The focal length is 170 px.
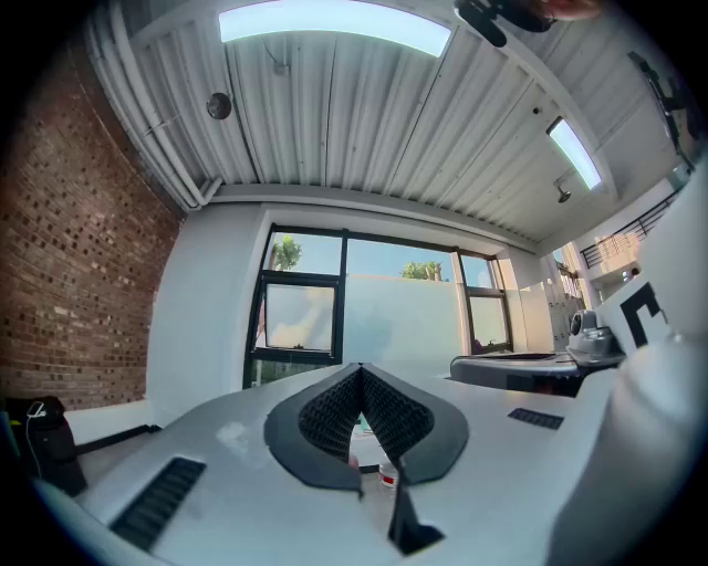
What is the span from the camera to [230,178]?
58.19 inches

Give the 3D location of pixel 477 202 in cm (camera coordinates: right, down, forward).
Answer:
(157.7, -105.1, 179.2)

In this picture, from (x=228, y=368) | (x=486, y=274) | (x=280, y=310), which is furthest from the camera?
(x=486, y=274)

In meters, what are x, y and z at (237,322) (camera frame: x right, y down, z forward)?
(-1.046, 0.347, 1.260)

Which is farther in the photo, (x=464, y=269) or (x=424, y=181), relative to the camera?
(x=464, y=269)

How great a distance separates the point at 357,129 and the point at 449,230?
165.2cm

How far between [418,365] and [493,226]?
7.792 feet

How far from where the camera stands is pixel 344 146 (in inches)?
51.63

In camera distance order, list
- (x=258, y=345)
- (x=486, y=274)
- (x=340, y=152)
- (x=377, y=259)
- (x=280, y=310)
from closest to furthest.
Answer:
1. (x=340, y=152)
2. (x=258, y=345)
3. (x=280, y=310)
4. (x=377, y=259)
5. (x=486, y=274)

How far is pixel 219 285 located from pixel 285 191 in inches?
47.19

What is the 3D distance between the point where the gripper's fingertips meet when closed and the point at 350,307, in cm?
173.7

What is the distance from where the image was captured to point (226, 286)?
1.330m

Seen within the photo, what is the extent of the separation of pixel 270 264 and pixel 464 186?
96.84 inches

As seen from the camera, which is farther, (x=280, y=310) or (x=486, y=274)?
(x=486, y=274)

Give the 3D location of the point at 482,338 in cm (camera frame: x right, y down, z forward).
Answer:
(175.1, 78.4, 194.2)

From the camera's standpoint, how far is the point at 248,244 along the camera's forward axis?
1.497 metres

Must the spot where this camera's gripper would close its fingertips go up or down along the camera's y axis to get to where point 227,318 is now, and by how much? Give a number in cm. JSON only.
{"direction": "down", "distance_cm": 26.8}

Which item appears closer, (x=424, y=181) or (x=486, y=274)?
(x=424, y=181)

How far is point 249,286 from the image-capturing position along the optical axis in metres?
1.489

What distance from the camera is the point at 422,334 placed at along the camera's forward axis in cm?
187.4

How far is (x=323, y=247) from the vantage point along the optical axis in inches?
80.11

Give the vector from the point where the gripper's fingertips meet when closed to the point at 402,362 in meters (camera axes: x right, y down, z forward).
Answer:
(0.499, 0.841, 1.632)

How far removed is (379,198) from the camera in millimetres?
1816

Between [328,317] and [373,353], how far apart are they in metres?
0.658

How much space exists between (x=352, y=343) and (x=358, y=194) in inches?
65.70

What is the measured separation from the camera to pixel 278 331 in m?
1.836

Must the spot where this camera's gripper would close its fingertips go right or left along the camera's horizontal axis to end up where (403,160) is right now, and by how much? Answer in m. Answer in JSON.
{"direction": "right", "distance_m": 0.450}
